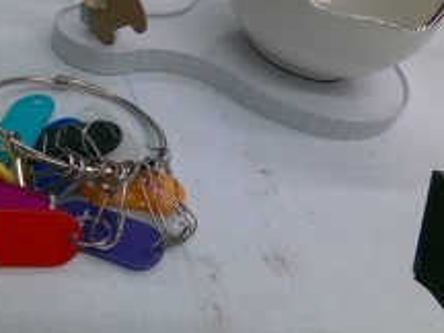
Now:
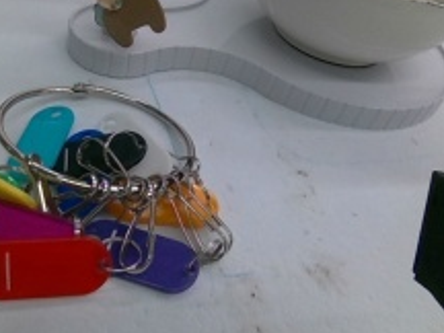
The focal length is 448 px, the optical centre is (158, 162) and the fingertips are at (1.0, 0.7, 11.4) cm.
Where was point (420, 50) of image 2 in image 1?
[379, 68]
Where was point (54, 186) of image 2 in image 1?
[32, 164]
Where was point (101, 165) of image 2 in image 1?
[79, 149]
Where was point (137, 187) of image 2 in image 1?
[111, 170]
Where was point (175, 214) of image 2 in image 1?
[145, 199]
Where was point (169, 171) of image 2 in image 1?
[142, 159]
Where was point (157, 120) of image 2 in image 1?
[133, 114]
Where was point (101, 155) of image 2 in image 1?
[79, 140]
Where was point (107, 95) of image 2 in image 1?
[87, 89]
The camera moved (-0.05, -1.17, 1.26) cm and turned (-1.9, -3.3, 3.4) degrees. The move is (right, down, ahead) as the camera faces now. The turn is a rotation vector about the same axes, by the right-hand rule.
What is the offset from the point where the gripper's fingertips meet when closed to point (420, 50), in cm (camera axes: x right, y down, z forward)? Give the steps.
Match in image 1: (379, 68)
Lens distortion: small
Corrected for the turn = (379, 68) rotated by (1.9, 3.3, -3.4) degrees = (407, 35)
Parallax in y = 35 - 50 = -15 px
Pixels from centre = 35 - 162 = -127 px
Depth = (focal length × move down - pixels from centre × move ahead) / parallax = (448 × (-1.17) - (-127) × 1.26) / (-15) = (-524.16 - (-160.02)) / (-15) = -364.14 / (-15) = 24.3 cm
Right of the camera ≈ 14.3 cm
Down from the camera ≈ -6.2 cm
From the fingertips = (right, down, depth) - fingertips = (14.3, -6.2, 24.3) - (1.0, 0.7, 11.4) = (13.3, -6.9, 12.9) cm
Between the fingers? no
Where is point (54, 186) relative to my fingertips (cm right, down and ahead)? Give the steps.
Match in image 1: (32, 164)
Lens distortion: small
Corrected for the turn = (32, 164) rotated by (1.9, 3.3, -3.4) degrees = (59, 156)
Parallax in y = 156 - 186 = -30 px
Pixels from centre = 156 - 162 = -6 px
Depth = (focal length × move down - pixels from centre × move ahead) / parallax = (448 × (-1.17) - (-6) × 1.26) / (-30) = (-524.16 - (-7.56)) / (-30) = -516.6 / (-30) = 17.2 cm
Right of the camera = (x - centre x) × depth / focal length = (54 - 158) × 17.2 / 448 = -4.0 cm
Down from the camera = (y - centre y) × depth / focal length = (186 - 162) × 17.2 / 448 = 0.9 cm
From the fingertips = (right, down, depth) - fingertips = (-4.0, 0.9, 17.2) - (1.0, 0.7, 11.4) = (-5.0, 0.2, 5.8) cm
Between the fingers? no
